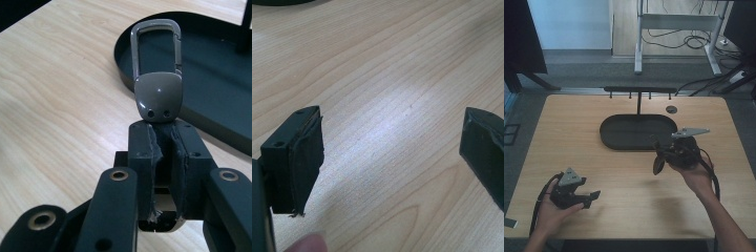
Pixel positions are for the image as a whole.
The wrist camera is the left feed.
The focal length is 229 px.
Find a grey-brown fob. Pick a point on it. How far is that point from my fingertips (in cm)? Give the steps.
Where the fingertips would meet: at (158, 138), depth ≈ 11.2 cm
Grey-brown fob: at (158, 99), depth ≈ 7.9 cm
Forward = object depth - fingertip depth = 7.9 - 11.2 = -3.3 cm
Right of the fingertips ≈ -0.2 cm
Down from the fingertips ≈ -1.6 cm
Total distance = √(forward² + right² + down²) = √((-3.3)² + (-0.2)² + (-1.6)²) = 3.7 cm
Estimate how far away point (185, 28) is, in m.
0.354
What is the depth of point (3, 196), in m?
0.250
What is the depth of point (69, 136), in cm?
28.1
